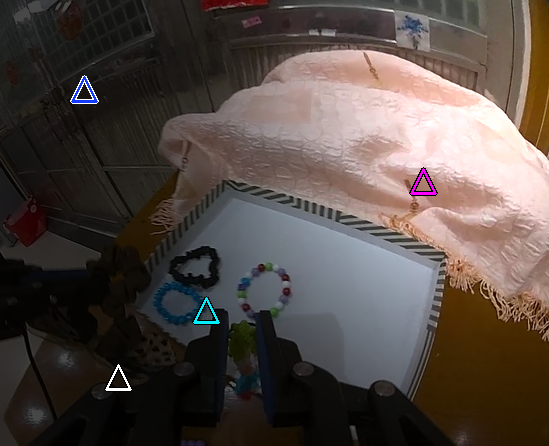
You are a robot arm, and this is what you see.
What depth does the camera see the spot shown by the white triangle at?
Approx. 230 mm
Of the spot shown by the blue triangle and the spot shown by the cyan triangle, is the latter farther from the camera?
No
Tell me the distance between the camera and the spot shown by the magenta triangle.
Approx. 316 mm
